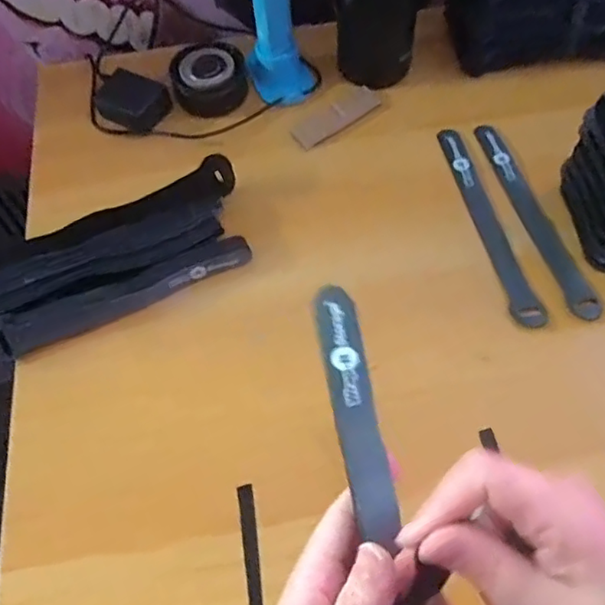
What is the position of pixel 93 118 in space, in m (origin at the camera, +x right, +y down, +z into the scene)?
(-0.205, -0.180, 0.583)

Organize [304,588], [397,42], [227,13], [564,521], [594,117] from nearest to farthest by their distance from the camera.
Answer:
1. [564,521]
2. [304,588]
3. [594,117]
4. [397,42]
5. [227,13]

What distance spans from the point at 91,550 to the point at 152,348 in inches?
5.60

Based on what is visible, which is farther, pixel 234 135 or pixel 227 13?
pixel 227 13

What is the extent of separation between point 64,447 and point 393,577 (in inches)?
10.81

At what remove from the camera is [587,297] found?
1.450ft

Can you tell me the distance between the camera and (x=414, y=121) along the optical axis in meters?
0.557

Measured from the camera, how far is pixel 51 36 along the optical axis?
650 millimetres

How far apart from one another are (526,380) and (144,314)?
11.30 inches

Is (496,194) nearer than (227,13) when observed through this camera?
Yes

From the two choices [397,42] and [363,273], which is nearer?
[363,273]

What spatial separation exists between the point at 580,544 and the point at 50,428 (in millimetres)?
344

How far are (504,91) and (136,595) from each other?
533 mm

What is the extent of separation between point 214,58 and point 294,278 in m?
0.250

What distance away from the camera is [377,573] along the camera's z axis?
0.225 m

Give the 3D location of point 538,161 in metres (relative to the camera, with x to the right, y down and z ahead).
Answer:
(0.202, -0.120, 0.511)

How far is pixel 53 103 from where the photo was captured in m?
0.598

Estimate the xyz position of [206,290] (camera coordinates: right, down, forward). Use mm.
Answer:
(-75, -9, 464)

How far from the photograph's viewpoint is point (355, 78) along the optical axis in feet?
1.942

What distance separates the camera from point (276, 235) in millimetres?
489

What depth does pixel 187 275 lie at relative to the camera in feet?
1.531

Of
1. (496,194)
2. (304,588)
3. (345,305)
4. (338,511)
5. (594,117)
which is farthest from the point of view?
(496,194)

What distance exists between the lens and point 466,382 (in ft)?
1.465
